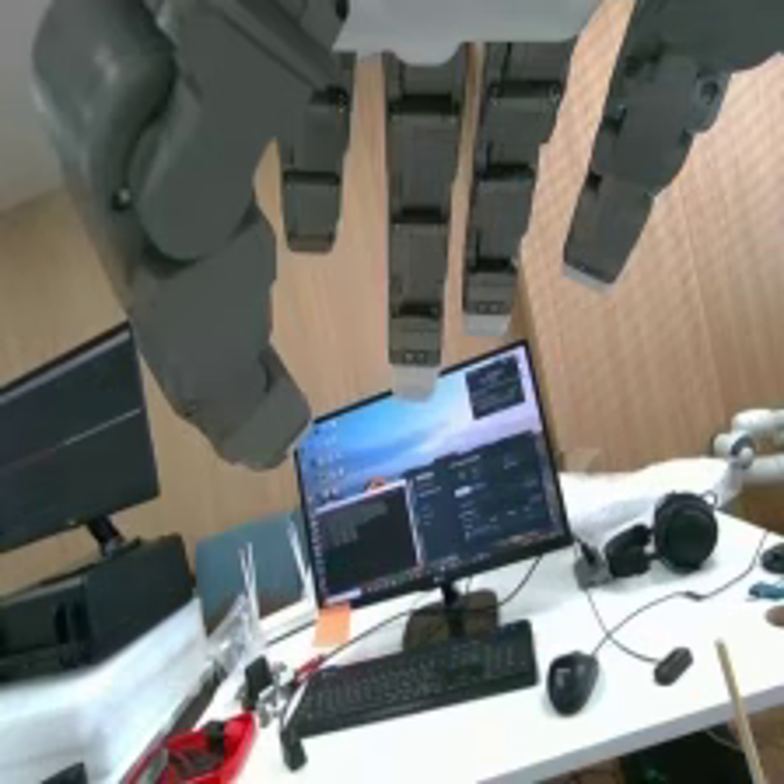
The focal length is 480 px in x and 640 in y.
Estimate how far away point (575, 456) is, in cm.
210.4
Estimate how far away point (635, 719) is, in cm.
60.5
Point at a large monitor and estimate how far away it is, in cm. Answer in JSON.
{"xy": [397, 495], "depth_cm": 100.9}
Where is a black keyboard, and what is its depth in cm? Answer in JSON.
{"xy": [505, 659], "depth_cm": 78.4}
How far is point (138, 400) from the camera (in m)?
1.089
